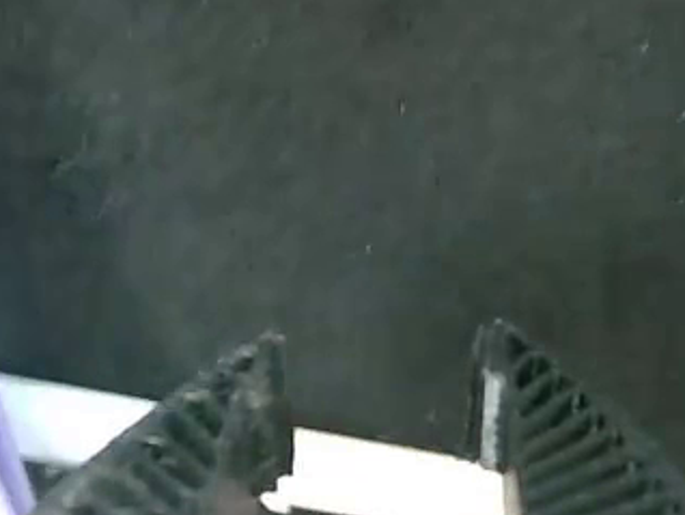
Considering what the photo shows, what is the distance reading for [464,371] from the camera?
176 millimetres

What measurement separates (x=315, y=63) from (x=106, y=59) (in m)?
0.037

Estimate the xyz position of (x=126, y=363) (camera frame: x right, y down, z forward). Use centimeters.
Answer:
(-3.7, 1.8, 17.1)

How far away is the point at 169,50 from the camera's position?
174 mm

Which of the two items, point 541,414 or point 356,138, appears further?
point 356,138

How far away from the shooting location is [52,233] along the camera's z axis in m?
0.171

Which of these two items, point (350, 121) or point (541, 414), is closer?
point (541, 414)

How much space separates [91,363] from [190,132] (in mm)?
43

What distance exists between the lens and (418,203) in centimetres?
17.7

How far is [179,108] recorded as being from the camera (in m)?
0.173

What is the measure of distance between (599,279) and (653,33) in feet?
0.156

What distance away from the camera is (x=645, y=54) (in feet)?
0.596

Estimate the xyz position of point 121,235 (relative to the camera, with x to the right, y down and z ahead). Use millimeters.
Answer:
(-38, -4, 172)

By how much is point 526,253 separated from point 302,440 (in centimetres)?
5.3

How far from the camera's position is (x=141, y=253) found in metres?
0.172

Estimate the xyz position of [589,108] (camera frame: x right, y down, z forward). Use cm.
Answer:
(4.6, -2.8, 18.0)

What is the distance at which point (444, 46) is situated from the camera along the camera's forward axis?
0.178m

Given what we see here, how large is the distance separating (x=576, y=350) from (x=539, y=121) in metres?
0.043

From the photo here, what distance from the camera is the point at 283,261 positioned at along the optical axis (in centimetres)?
17.4

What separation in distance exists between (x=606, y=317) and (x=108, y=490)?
4.20 inches
